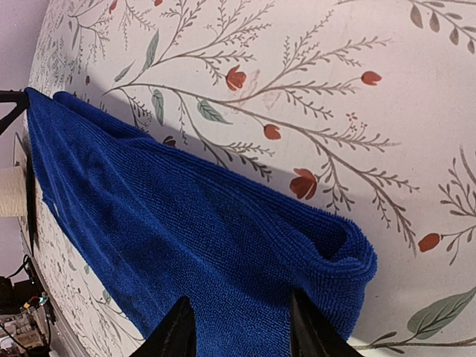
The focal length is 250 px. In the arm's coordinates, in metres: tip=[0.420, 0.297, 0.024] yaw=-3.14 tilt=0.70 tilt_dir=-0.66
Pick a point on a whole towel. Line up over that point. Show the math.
Whole towel: at (167, 226)
Spot straight below the gripper: (257, 294)
Offset right in the image ≈ -0.049 m
Offset up in the image ≈ 0.026 m
Image right, in the arm's axes = (cos(yaw), sin(yaw)) = (cos(-3.14), sin(-3.14)) = (-1.000, -0.002)
Image up, in the arm's axes = (-sin(yaw), cos(yaw)) = (0.002, -1.000)
Move = offset right × image right + offset up × image up = -0.049 × (-1.000, -0.002) + 0.026 × (0.002, -1.000) = (0.049, -0.026) m
Target = tip + move = (0.420, 0.297) + (0.049, -0.026) = (0.469, 0.271) m
Length of the move = √(0.049² + (-0.026)²) = 0.055 m
Lined up before moving (within 0.02 m)? 0.055 ≥ 0.02, so no
